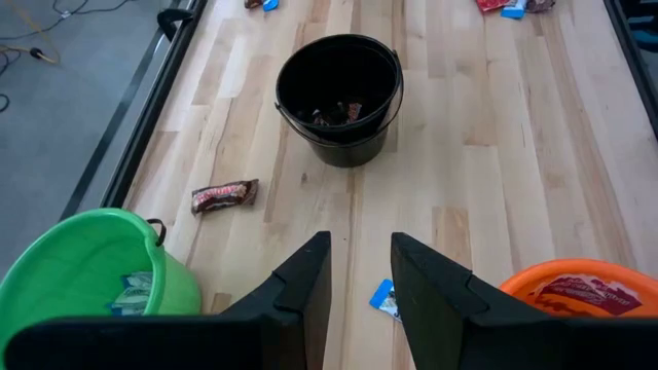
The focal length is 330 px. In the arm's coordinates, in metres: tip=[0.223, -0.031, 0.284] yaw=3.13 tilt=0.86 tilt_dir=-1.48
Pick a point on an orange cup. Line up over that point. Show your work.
Orange cup: at (568, 287)
Going straight down, the gripper lands at: (376, 335)
Error right in the image ≈ 0.153 m
Error up in the image ≈ 0.021 m
Image right, in the arm's axes = (cos(yaw), sin(yaw)) = (cos(3.13), sin(3.13)) = (-1.000, 0.012)
Image up, in the arm's axes = (-sin(yaw), cos(yaw)) = (-0.012, -1.000)
Move = error right * image right + error up * image up = 0.153 * (-1.000, 0.012) + 0.021 * (-0.012, -1.000) = (-0.153, -0.019) m
Goal = tip + move = (0.223, -0.031) + (-0.153, -0.019) = (0.070, -0.050) m
Distance to move = sqrt((-0.153)^2 + (-0.019)^2) = 0.154 m
Already lined up (within 0.02 m)? 0.154 >= 0.02, so no
